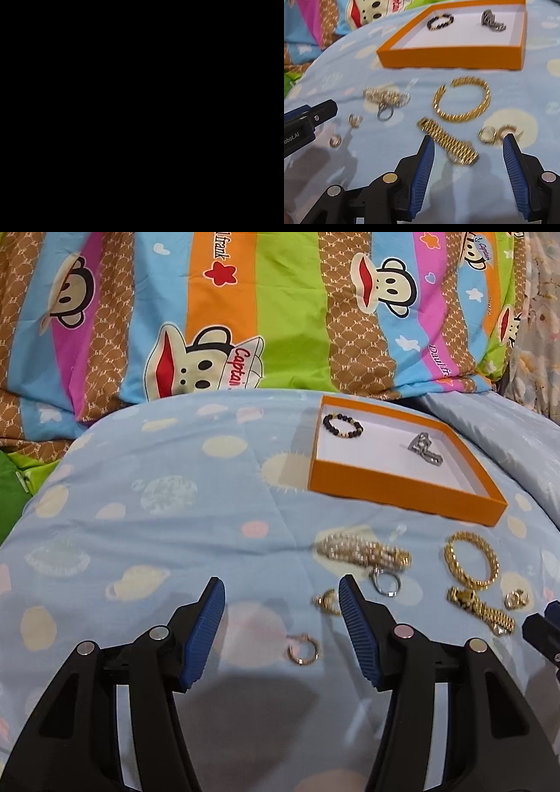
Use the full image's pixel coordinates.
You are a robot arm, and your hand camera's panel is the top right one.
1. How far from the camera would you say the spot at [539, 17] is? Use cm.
27.4 centimetres.
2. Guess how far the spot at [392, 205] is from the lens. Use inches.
It's 2.8 inches away.
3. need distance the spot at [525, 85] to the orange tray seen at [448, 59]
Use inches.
I get 3.8 inches.
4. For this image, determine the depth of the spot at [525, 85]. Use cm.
17.8 centimetres.
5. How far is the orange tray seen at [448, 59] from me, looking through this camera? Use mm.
Looks like 230 millimetres.
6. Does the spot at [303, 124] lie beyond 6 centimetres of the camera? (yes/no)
Yes
